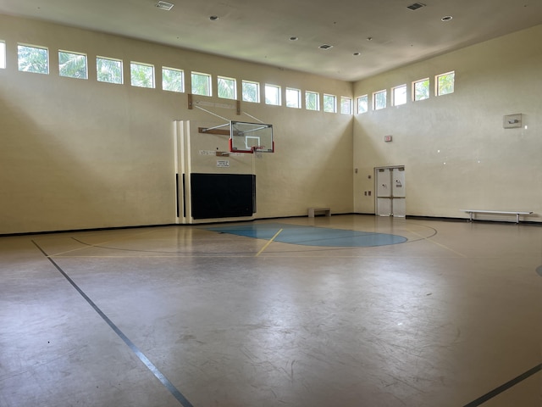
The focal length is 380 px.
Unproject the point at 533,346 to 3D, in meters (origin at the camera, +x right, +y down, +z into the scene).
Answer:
(1.85, 1.01, 2.67)

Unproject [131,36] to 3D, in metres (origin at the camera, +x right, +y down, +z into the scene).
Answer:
(-4.41, -5.29, 11.93)

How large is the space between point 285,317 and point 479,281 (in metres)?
2.63

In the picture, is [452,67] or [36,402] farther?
[452,67]

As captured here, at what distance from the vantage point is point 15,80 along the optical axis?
10.5 metres

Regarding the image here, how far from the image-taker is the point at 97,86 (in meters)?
11.8

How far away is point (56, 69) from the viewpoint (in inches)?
438

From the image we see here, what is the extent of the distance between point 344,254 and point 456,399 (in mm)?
4584

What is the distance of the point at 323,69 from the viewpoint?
15398 mm

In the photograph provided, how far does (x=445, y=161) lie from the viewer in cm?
1382

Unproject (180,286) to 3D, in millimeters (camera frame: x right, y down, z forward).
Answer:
(-1099, 1006, 4598)

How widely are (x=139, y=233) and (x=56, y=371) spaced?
344 inches

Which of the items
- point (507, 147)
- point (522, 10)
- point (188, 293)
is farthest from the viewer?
point (507, 147)

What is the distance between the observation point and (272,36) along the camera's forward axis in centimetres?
1188

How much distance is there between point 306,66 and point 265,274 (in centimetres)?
1194

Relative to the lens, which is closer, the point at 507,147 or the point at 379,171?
the point at 507,147

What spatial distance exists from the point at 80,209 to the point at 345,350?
1096cm

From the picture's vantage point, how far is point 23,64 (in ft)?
35.1

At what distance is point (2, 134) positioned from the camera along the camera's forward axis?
10.4m

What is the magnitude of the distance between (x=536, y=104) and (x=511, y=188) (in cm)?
260

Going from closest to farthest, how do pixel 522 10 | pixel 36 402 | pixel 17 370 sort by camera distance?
pixel 36 402 → pixel 17 370 → pixel 522 10

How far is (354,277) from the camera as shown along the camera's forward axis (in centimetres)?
485
